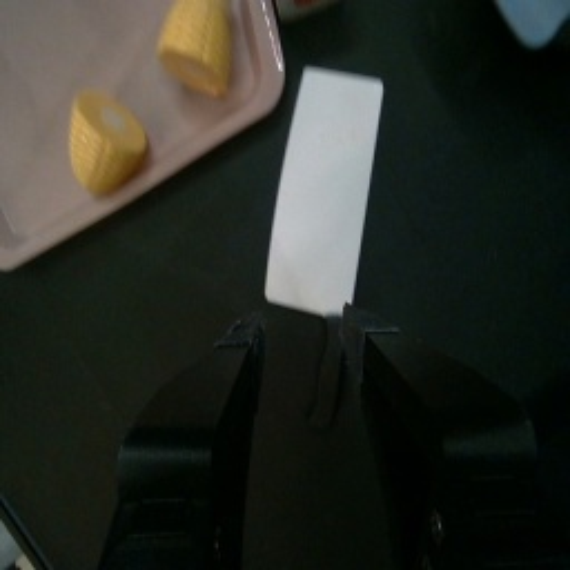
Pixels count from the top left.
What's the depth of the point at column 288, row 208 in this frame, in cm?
Its depth is about 20.8 cm.
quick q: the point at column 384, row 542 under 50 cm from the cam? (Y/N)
Y.
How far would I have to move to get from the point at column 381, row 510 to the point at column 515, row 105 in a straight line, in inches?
7.6 in
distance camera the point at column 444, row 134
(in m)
I'd say 0.195 m.
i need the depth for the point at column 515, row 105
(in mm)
Depth: 189 mm.
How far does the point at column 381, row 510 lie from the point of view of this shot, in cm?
The camera is 21.4 cm from the point at column 381, row 510.
